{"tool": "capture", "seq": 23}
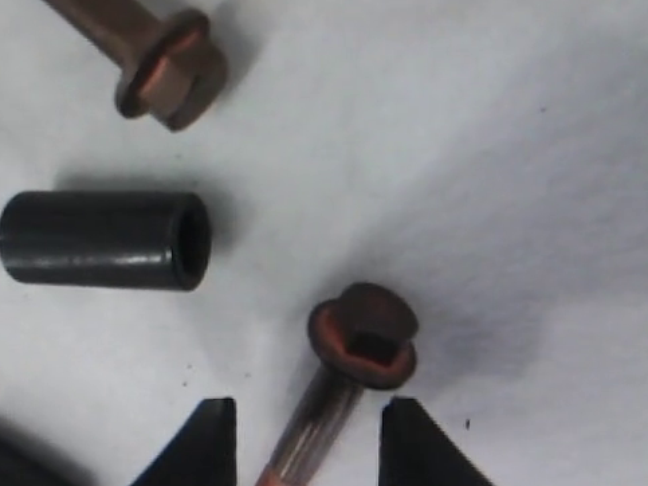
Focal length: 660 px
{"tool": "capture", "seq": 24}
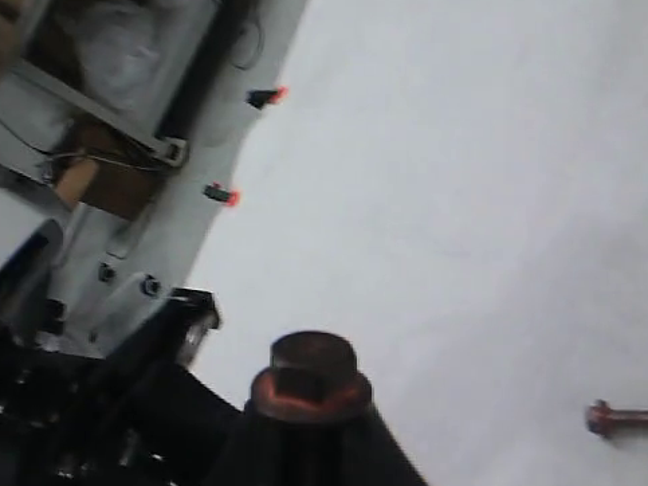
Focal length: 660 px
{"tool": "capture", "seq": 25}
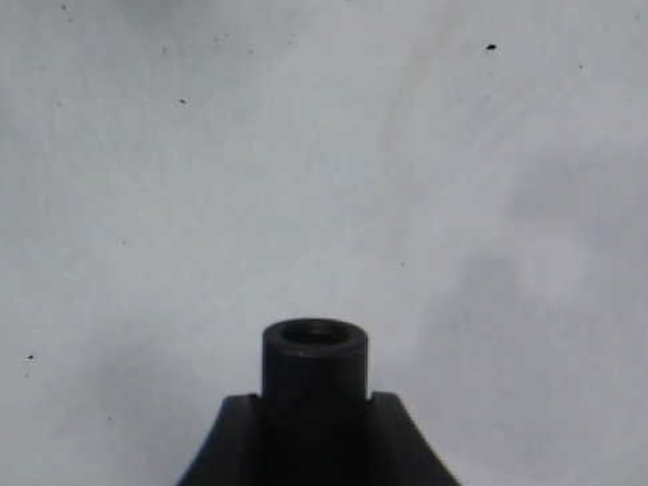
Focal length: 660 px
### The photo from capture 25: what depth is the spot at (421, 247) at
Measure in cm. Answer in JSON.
{"result_cm": 24.1}

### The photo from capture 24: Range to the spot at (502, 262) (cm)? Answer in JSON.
{"result_cm": 44.5}

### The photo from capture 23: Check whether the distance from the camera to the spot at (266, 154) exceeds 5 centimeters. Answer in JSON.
{"result": true}

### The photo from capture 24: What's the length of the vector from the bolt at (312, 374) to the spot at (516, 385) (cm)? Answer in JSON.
{"result_cm": 33.0}

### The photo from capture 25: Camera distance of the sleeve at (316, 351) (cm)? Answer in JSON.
{"result_cm": 10.8}

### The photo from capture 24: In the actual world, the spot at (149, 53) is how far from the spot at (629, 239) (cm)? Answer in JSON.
{"result_cm": 212.0}

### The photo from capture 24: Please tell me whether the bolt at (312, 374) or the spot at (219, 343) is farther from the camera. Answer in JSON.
{"result": "spot at (219, 343)"}

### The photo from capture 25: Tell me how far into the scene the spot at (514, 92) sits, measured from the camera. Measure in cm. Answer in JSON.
{"result_cm": 23.9}

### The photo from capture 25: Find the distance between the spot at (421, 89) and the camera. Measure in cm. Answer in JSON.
{"result_cm": 23.7}

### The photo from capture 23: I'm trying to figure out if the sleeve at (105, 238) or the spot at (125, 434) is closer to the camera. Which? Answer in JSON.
{"result": "sleeve at (105, 238)"}

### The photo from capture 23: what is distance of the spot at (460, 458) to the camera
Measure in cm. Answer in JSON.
{"result_cm": 9.2}

